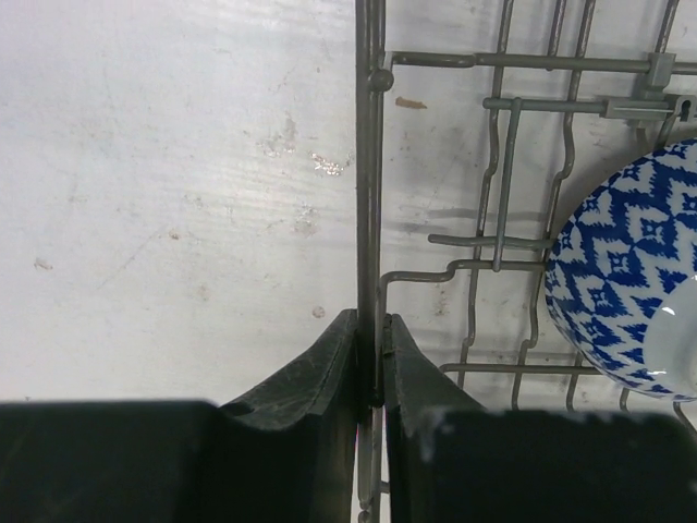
Pixel (381, 84): less than 28 centimetres from camera? (yes/no)
Yes
Calculate the distance from pixel (614, 180) to pixel (252, 233). No need to be exact. Write numbers in words.
Fifteen centimetres
What's the distance between pixel (383, 86) and pixel (643, 144)? No need to be exact. Write numbers in words.
Eleven centimetres
What's the depth of pixel (272, 95) in this frame? No need to be exact. Write numbers in words.
Nineteen centimetres
What distance separates pixel (614, 180) from the camera? No need to be exact. Write numbers in words.
Sixteen centimetres
